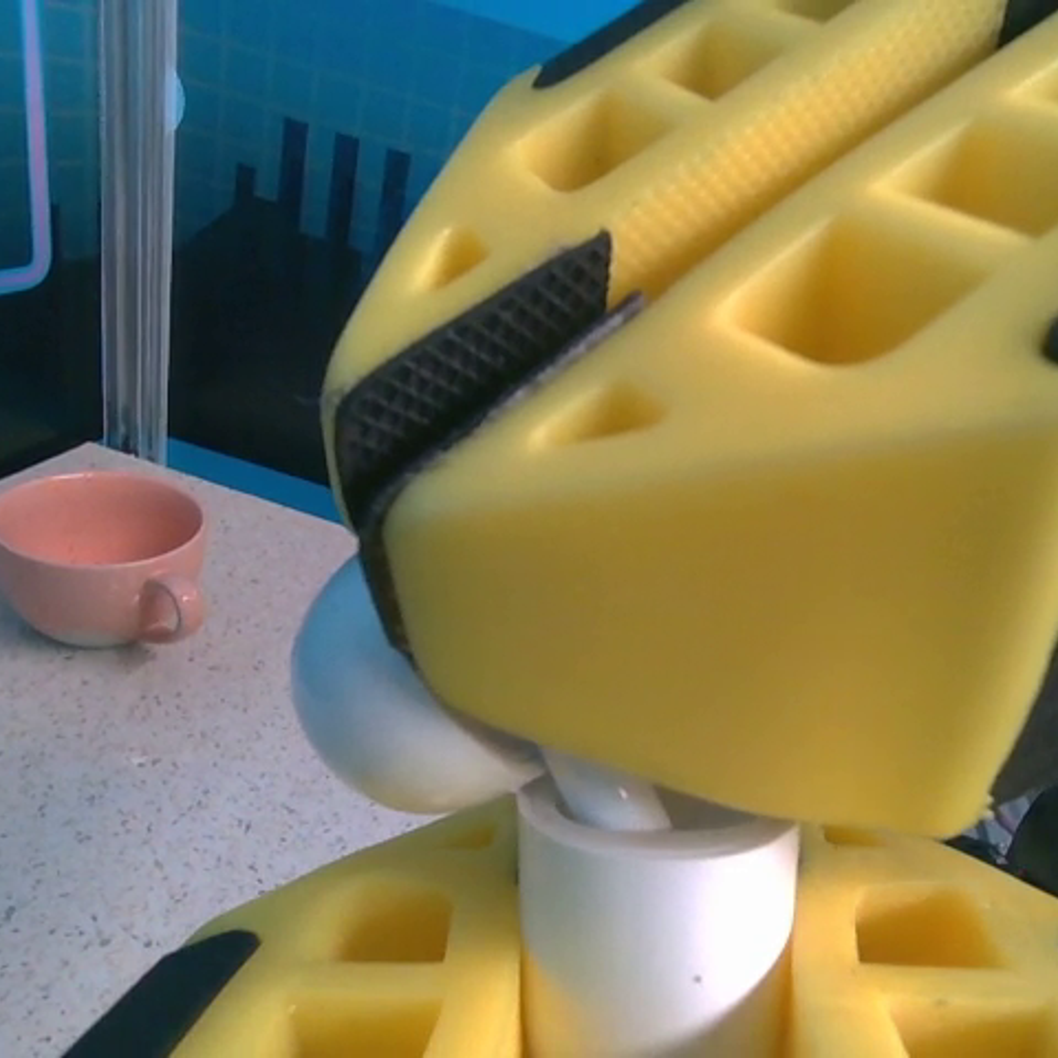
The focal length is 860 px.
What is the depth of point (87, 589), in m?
0.486
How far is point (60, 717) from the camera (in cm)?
47.7
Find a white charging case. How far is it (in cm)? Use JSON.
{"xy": [655, 926], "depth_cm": 5.7}
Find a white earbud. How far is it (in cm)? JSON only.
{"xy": [600, 794], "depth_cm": 5.9}
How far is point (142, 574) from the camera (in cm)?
49.4
